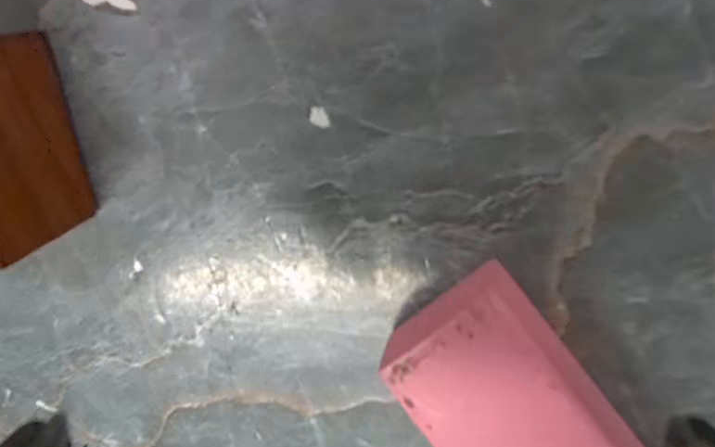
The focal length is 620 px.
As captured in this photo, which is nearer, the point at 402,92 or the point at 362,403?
the point at 402,92

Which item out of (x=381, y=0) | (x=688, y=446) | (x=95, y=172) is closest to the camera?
(x=688, y=446)

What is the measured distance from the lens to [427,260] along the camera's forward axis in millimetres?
132

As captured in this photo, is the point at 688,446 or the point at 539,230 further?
the point at 539,230

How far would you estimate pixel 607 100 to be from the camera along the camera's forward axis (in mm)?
112

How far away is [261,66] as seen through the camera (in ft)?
0.418

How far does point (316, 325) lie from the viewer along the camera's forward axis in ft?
0.475

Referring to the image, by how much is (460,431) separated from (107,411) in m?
0.093

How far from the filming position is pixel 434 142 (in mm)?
123

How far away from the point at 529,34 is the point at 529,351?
53mm

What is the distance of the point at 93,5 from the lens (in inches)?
5.25

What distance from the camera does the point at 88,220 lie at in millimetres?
152

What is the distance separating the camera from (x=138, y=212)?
5.82 inches

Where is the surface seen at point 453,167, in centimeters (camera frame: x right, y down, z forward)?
(1.9, -1.1, 12.4)

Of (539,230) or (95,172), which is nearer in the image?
(539,230)

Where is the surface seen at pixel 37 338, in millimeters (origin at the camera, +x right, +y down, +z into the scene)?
(-81, 26, 168)

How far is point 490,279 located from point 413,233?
0.060 ft

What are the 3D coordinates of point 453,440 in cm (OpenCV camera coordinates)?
(1.8, 3.7, 12.7)

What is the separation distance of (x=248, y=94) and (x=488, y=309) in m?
0.063

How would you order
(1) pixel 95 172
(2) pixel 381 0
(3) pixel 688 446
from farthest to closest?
(1) pixel 95 172 → (2) pixel 381 0 → (3) pixel 688 446

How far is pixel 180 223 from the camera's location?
14.6cm

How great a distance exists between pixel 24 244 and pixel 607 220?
116mm

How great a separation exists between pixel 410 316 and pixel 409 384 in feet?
0.052
